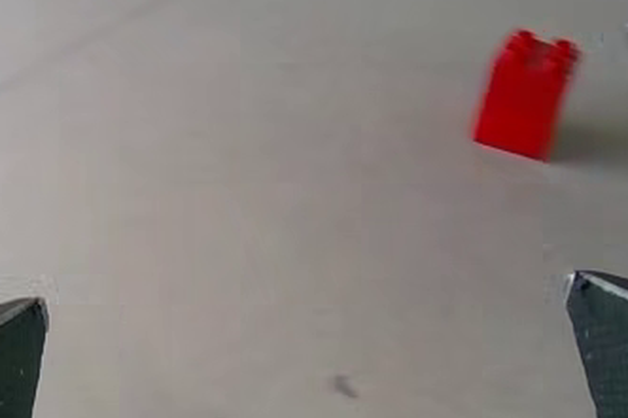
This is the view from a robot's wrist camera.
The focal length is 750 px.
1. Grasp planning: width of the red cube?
approximately 3.1 centimetres
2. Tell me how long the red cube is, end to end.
approximately 4.8 centimetres
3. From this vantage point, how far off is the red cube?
approximately 30.0 centimetres
